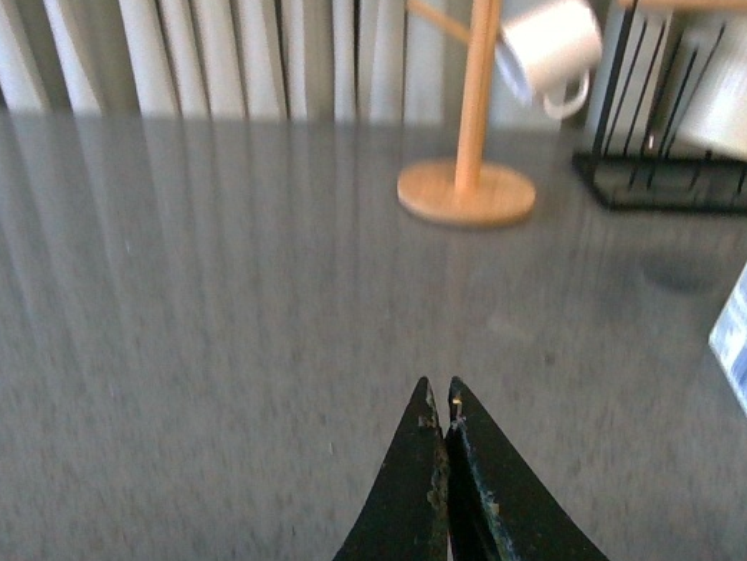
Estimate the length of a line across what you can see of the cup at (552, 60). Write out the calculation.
True span: about 7.9 cm
Edges: (508, 82), (601, 37)
Span in the image = sqrt((601 - 508)^2 + (82 - 37)^2) = 103 px
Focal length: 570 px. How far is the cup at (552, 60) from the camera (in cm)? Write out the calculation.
Distance = focal length * true span / span in the image = 570 * 7.9 / 103 = 43.7 cm
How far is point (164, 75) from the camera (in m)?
0.705
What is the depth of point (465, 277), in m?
0.416
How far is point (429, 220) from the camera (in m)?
0.496
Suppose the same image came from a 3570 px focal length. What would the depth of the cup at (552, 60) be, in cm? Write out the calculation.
Distance = focal length * true span / span in the image = 3570 * 7.9 / 103 = 273.8 cm
